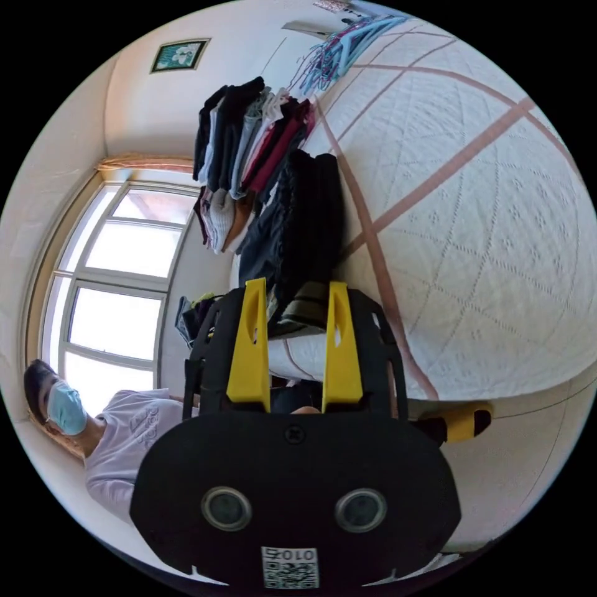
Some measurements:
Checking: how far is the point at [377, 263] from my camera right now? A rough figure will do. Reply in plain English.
The point at [377, 263] lies at roughly 13 cm from the camera.

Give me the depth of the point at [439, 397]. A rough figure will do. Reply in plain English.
Looking through the camera, the point at [439, 397] is about 11 cm away.

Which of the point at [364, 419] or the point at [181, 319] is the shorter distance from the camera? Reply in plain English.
Checking the point at [364, 419] against the point at [181, 319], the one with less depth is the point at [364, 419].

